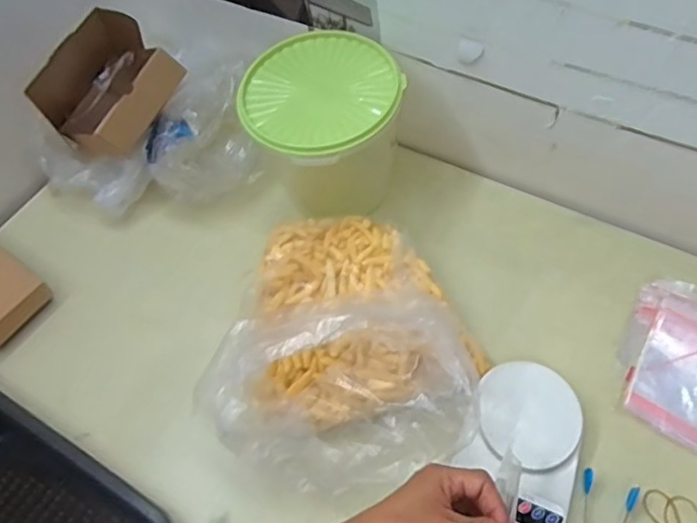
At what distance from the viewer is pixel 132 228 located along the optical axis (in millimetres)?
896

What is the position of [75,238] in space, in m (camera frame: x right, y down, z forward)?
(-0.425, -0.041, 0.904)

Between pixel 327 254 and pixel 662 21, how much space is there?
0.490 metres

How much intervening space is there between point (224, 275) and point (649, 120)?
0.612 metres

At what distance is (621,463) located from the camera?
2.041 feet

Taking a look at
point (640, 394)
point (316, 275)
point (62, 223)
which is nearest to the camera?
point (640, 394)

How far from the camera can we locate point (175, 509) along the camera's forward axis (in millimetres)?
682

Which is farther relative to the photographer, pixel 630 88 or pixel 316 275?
pixel 316 275

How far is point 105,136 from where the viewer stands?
0.799m

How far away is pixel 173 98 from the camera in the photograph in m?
0.850

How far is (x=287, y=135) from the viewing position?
2.304ft

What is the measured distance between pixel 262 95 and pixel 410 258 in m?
0.298

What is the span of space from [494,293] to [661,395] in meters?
0.235

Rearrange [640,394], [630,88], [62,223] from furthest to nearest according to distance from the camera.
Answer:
[62,223]
[640,394]
[630,88]

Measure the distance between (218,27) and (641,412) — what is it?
35.97 inches

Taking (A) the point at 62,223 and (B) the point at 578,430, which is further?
(A) the point at 62,223

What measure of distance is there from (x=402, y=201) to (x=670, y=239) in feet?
1.289

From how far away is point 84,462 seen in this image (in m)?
0.694

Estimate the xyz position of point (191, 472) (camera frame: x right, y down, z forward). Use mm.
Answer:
(-181, 244, 697)

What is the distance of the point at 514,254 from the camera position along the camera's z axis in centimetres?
78.8

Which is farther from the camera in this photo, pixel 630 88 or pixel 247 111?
pixel 247 111

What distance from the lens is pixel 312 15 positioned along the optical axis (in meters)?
0.763

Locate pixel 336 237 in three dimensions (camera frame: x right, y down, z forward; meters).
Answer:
(-0.014, -0.037, 0.771)
